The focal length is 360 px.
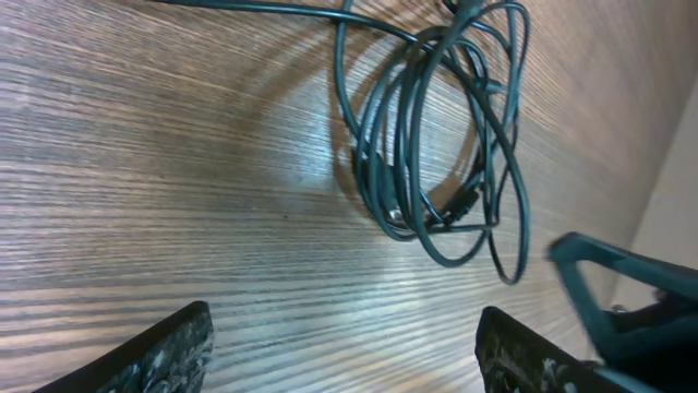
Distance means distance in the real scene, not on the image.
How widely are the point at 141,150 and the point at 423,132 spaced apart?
0.144 meters

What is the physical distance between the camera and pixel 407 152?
0.172m

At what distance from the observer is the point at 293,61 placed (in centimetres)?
14.1

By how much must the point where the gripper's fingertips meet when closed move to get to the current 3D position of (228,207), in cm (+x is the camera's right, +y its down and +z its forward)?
(-4.7, -3.0, 4.5)

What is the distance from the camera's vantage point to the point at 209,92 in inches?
4.89

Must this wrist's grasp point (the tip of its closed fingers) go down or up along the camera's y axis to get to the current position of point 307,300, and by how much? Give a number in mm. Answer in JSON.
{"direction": "down", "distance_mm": 19}

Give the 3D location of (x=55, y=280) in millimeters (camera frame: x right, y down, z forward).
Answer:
(-93, 26, 110)

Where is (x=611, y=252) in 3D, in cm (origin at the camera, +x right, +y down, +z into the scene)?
(12.0, 2.5, 16.0)

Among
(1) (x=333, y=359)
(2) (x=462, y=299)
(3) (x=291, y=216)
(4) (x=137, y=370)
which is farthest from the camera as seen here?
(2) (x=462, y=299)

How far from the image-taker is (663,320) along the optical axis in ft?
0.546

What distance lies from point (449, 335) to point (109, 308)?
0.841 feet

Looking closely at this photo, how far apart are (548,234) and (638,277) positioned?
9.39 inches

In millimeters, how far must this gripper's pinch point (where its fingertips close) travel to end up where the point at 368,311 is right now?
128

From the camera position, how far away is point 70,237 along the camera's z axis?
4.32 inches

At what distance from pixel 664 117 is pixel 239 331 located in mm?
759

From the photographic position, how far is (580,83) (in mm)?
330

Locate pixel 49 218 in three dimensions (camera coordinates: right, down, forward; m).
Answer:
(-0.090, 0.006, 0.105)

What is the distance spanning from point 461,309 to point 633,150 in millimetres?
428

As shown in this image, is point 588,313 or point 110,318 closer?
point 110,318

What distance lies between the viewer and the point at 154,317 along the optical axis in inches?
5.25

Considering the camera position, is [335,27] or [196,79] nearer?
[196,79]

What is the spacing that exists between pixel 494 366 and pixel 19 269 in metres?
0.136

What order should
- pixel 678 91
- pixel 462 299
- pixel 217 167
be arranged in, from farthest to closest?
pixel 678 91
pixel 462 299
pixel 217 167

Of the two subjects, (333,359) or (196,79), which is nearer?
(196,79)

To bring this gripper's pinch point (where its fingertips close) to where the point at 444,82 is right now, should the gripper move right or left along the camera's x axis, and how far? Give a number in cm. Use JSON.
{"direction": "right", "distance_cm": 5.6}

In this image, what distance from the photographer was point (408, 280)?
9.29 inches

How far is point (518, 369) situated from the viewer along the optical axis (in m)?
0.074
